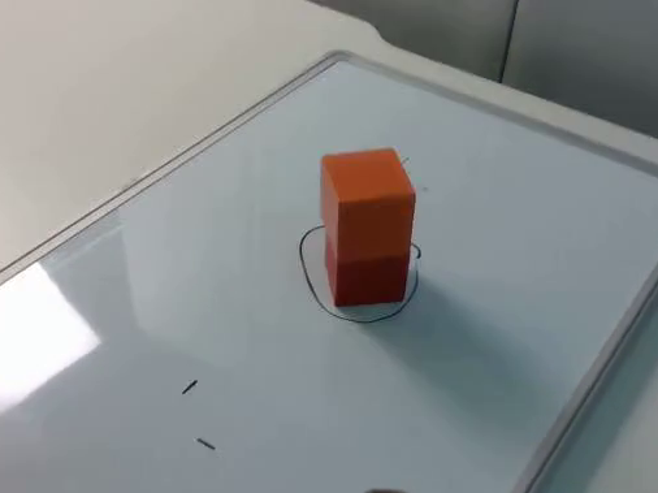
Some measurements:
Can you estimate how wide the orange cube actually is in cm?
5.5
